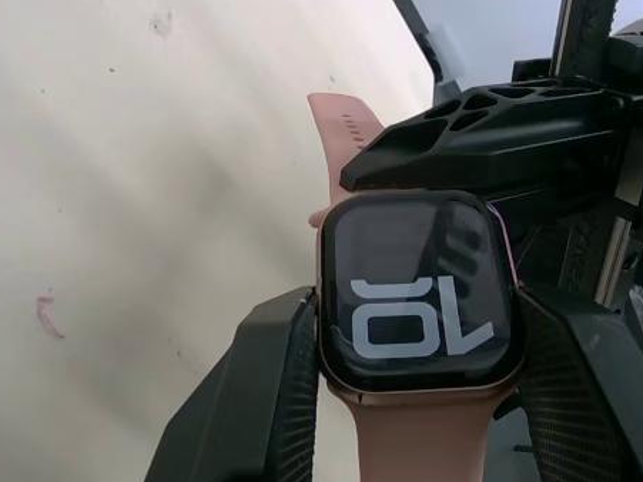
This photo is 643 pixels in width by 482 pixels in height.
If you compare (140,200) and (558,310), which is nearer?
(558,310)

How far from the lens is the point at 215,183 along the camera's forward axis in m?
0.22

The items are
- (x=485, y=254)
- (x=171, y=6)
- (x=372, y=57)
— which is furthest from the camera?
(x=372, y=57)

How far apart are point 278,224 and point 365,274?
148 mm

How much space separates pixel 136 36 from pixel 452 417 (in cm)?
18.4

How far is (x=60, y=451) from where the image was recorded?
129 millimetres

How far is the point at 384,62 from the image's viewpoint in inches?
19.14

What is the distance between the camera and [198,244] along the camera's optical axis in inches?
7.68

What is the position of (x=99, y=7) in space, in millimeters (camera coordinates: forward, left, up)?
(202, 77, 81)

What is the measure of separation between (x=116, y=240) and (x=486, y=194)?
105 mm

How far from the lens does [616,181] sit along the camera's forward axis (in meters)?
0.14

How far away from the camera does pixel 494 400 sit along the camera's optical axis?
0.09m

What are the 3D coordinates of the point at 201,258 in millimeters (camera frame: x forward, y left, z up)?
(194, 40, -6)

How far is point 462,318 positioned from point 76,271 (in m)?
0.11

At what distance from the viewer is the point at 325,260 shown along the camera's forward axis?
0.327 feet

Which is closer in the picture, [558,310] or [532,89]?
[558,310]

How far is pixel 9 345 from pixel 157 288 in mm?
48

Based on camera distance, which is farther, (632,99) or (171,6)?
(171,6)

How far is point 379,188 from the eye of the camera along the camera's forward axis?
4.74 inches

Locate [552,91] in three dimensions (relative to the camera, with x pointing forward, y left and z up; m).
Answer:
(0.127, -0.054, 0.035)

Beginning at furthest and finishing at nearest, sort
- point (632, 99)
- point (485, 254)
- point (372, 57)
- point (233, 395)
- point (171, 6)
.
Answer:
point (372, 57), point (171, 6), point (632, 99), point (485, 254), point (233, 395)

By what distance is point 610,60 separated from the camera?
0.14 m

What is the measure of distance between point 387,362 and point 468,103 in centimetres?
7.0
